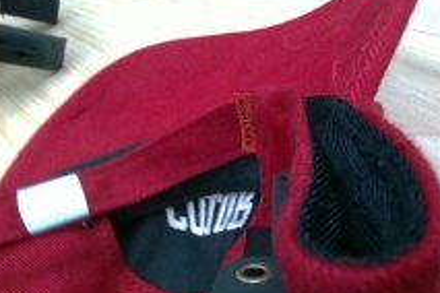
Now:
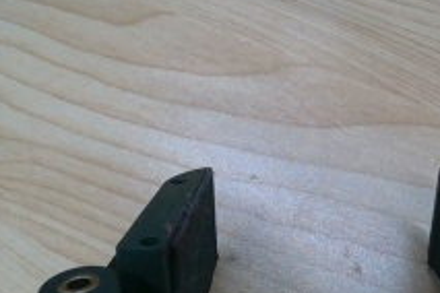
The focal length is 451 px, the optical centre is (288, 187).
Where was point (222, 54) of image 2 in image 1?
[406, 120]
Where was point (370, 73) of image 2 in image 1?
out of view
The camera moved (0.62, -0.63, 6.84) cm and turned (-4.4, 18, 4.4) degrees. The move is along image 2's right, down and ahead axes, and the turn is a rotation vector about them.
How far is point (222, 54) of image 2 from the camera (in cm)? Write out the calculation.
Match in image 1: (406, 120)
Lens distortion: small
Without the rotation = (406, 120) rotated by (4.4, -18, -4.4) degrees = (256, 83)
Shift in x = 256 − 222 = 34 px
Pixels from centre = 256 − 288 = -32 px
Depth = (focal length × move right − pixels from centre × move ahead) ÷ shift = (451 × 0.62 − (-32) × 6.84) ÷ 34 = (279.62 − (-218.88)) ÷ 34 = 498.5 ÷ 34 = 14.7 cm
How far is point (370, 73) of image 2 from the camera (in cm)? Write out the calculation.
Match in image 1: out of view, so can't triangulate
Depth by eye ≈ 13.9 cm
